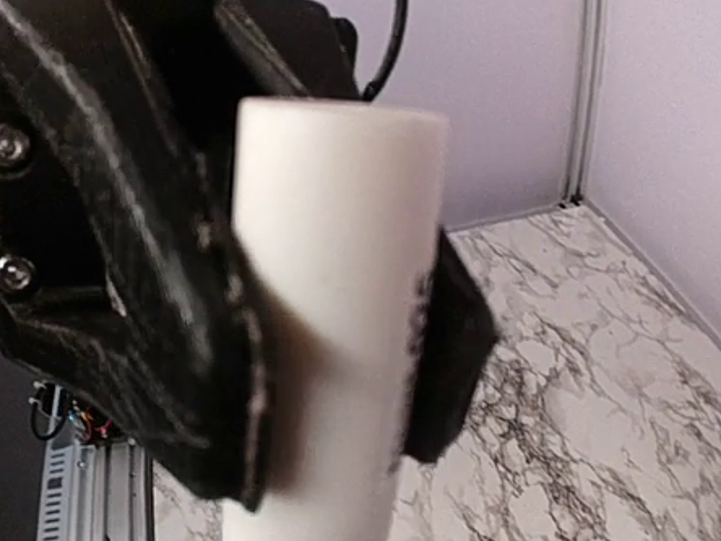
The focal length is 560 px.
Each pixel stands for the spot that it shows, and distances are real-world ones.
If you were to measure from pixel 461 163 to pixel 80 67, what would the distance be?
84.6cm

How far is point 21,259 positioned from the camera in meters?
0.082

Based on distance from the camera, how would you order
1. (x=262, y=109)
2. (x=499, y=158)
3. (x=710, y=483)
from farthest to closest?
1. (x=499, y=158)
2. (x=710, y=483)
3. (x=262, y=109)

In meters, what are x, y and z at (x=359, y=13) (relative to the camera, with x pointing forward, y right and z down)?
(0.688, 0.005, -0.337)

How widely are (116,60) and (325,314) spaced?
42mm

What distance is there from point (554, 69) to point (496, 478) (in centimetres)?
62.6

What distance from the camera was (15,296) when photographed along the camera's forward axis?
0.084 m

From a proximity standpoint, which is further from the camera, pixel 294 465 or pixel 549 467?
pixel 549 467

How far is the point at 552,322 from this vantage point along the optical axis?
688mm

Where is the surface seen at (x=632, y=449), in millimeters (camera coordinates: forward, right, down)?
(534, 295, 186)

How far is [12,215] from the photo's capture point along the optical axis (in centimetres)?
7.9

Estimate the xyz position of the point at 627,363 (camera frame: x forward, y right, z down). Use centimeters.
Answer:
(62.7, 32.7, 10.9)

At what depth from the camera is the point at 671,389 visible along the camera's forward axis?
1.935ft

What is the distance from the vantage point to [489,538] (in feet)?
1.555

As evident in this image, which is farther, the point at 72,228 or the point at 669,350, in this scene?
the point at 669,350

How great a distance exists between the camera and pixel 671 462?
51.6 cm

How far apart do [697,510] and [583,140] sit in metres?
0.624

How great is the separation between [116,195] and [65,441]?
0.648 m

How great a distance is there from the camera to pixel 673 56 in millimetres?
653

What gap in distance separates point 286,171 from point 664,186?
0.835 meters

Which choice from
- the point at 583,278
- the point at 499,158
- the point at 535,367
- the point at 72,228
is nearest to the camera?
the point at 72,228

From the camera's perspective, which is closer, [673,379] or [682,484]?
[682,484]

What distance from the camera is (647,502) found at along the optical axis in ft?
1.585
